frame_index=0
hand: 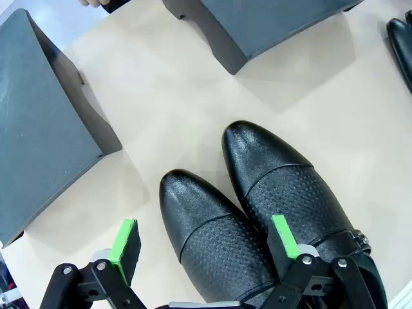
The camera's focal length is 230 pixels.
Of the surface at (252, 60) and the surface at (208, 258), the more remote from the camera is the surface at (252, 60).
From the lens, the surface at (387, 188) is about 229 millimetres away.
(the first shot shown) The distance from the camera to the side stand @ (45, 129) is 200 millimetres.
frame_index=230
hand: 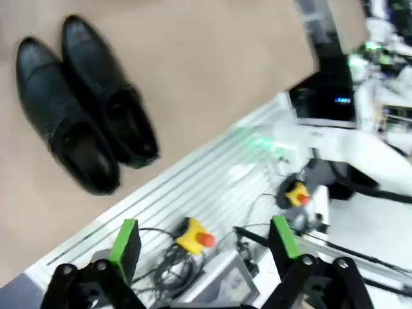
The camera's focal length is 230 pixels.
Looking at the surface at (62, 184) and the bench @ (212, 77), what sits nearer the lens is the surface at (62, 184).
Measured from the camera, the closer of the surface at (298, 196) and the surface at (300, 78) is the surface at (300, 78).
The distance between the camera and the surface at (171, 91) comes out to 433 millimetres.
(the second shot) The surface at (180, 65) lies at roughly 437 millimetres from the camera.
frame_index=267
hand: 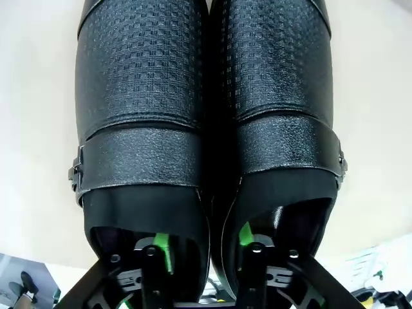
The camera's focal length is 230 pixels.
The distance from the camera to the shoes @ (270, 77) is 98 millimetres.
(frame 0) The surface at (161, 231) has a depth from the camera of 251 millimetres.
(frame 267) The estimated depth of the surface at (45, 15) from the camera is 123 millimetres.
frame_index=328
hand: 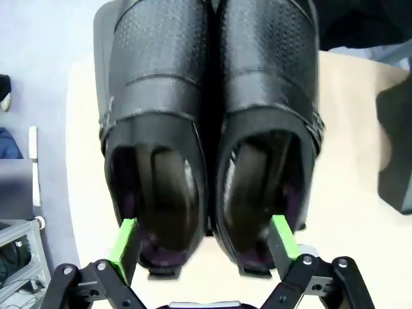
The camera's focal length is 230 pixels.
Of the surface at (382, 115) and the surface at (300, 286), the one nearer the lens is the surface at (300, 286).
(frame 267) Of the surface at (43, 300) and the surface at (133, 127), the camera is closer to the surface at (133, 127).
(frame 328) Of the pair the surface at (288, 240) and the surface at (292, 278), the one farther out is the surface at (288, 240).
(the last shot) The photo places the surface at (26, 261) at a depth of 1069 millimetres.
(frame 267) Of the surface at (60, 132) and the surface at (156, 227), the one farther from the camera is the surface at (60, 132).
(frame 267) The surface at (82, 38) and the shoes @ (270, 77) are 102 millimetres apart.
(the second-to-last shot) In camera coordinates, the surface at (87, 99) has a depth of 101 millimetres.
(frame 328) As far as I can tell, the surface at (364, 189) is 297 millimetres from the camera.
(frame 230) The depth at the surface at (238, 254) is 717 millimetres.
